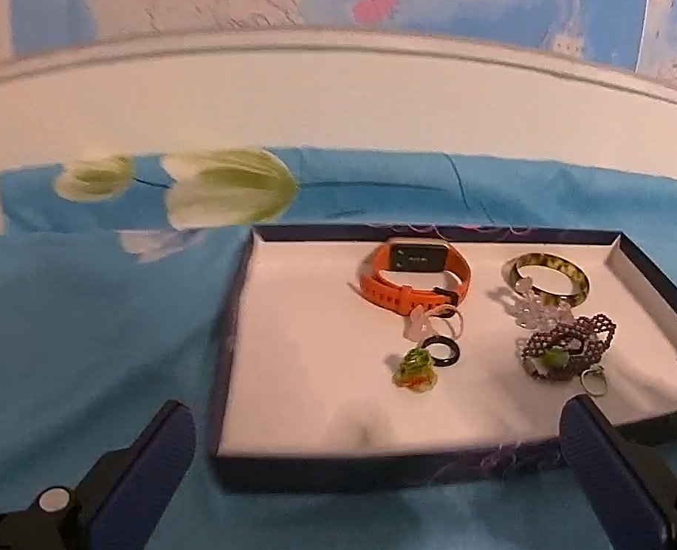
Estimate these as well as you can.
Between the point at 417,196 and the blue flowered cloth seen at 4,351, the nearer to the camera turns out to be the blue flowered cloth seen at 4,351.
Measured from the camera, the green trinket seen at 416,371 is 22cm away.
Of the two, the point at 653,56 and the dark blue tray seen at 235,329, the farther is the point at 653,56.
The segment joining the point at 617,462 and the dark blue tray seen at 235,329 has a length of 19cm.
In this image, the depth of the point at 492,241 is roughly 32cm.
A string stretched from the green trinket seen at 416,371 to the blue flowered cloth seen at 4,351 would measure 25cm.
